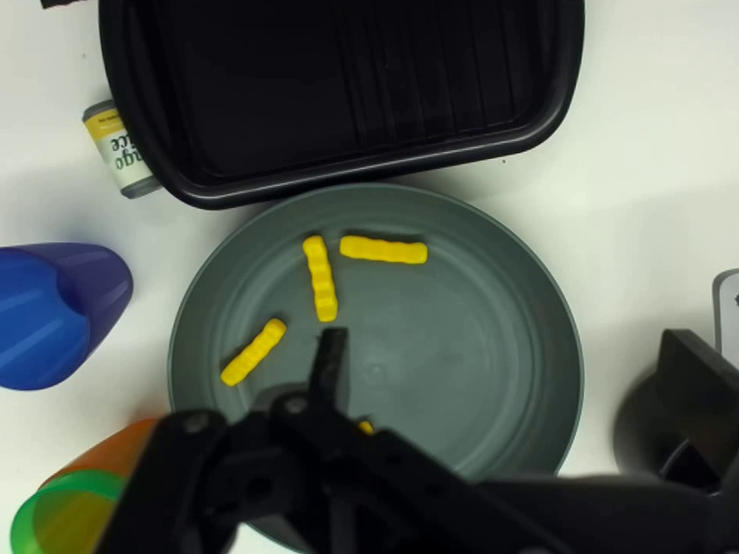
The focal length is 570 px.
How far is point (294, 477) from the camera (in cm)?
11.4
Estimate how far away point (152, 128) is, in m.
0.32
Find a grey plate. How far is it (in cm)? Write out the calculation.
Location: (466, 344)
Opposite edges: (195, 277), (582, 364)
Apparent size = √((582 - 195)² + (364 - 277)²) = 397 px
Physical size ≈ 23.3 cm
Distance from the camera = focal length × physical size / apparent size = 570 × 23.3 / 397 = 33.5 cm
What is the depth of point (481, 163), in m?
0.35
